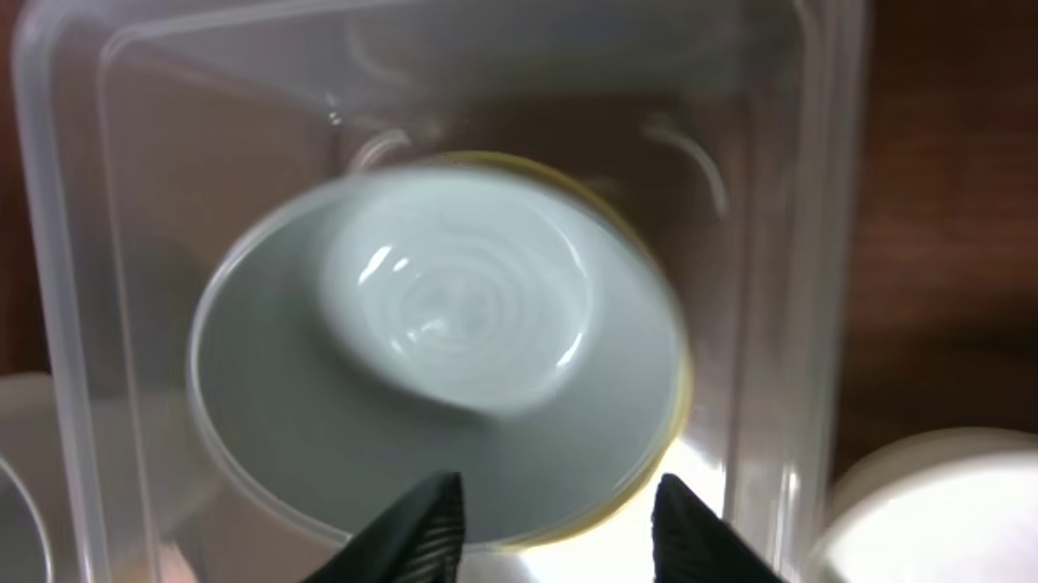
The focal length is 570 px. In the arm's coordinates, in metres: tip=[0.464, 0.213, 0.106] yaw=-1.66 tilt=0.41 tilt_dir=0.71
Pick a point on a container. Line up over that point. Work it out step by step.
Container: pixel (202, 104)
Where the gripper would land: (621, 404)
Error right in the image ≈ -0.123 m
Error up in the image ≈ 0.083 m
Image right, in the arm's axes = (cos(yaw), sin(yaw)) = (cos(-1.66), sin(-1.66)) = (-0.089, -0.996)
Image up, in the arm's axes = (-sin(yaw), cos(yaw)) = (0.996, -0.089)
Move = error right × image right + error up × image up = -0.123 × (-0.089, -0.996) + 0.083 × (0.996, -0.089) = (0.094, 0.115) m
Goal = tip + move = (0.464, 0.213) + (0.094, 0.115) = (0.558, 0.328) m
Distance to move = √(0.094² + 0.115²) = 0.149 m
Lined up already (within 0.02 m)? 0.149 ≥ 0.02, so no
